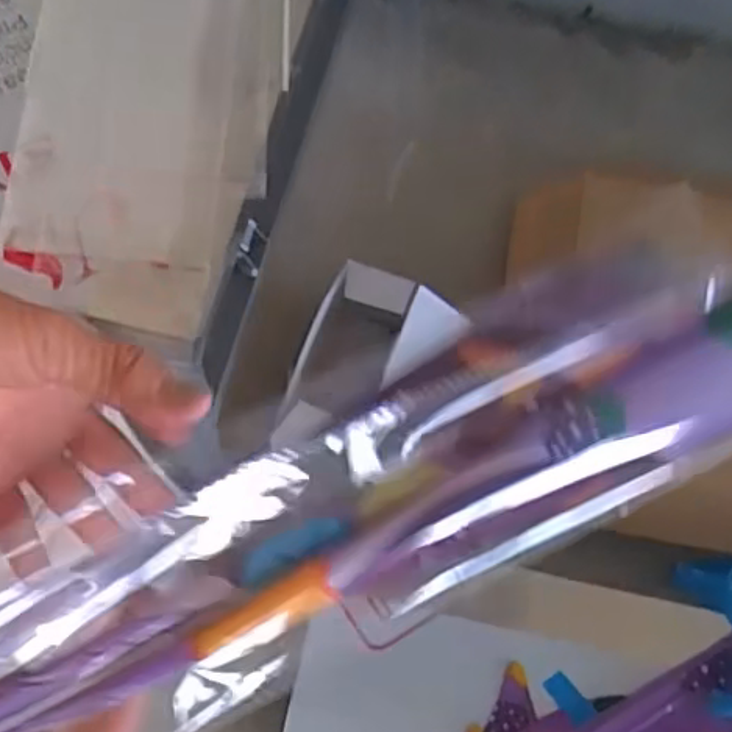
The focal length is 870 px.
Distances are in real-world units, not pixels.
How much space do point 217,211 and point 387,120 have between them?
69.0 centimetres

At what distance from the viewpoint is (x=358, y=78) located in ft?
3.61

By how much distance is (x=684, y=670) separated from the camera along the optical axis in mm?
737

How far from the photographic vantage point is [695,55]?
114.8 centimetres

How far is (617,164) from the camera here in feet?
3.85

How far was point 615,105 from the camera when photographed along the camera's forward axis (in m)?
1.15

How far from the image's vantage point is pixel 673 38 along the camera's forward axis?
3.931 ft

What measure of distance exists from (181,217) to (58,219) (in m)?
0.07

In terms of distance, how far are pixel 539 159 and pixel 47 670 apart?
1.00 metres

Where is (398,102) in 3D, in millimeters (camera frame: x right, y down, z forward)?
(34, -306, 1123)

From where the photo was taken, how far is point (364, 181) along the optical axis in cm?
114.7

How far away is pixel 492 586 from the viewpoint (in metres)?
0.76

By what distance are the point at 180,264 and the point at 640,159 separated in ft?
2.76

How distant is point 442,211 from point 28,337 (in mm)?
919

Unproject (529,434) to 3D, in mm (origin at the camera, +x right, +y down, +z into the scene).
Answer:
(67, 31, 371)

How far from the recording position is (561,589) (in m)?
0.77

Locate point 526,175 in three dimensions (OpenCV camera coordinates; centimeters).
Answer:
(19.5, -22.7, 116.4)
